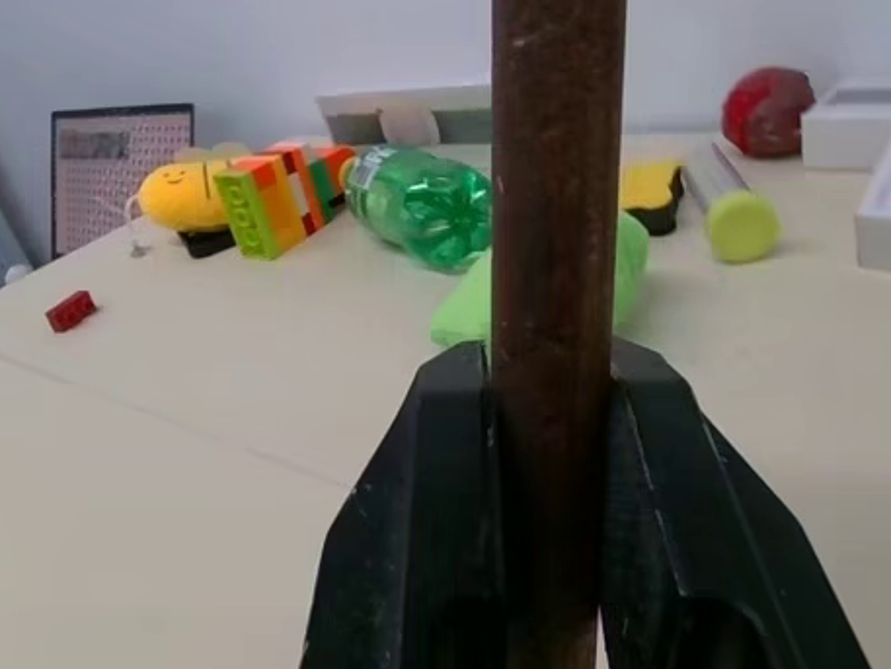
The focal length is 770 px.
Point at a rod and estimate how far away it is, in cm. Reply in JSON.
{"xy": [560, 118], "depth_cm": 7.0}
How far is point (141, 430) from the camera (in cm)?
37.9
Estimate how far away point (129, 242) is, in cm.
65.7
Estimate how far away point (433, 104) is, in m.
0.603
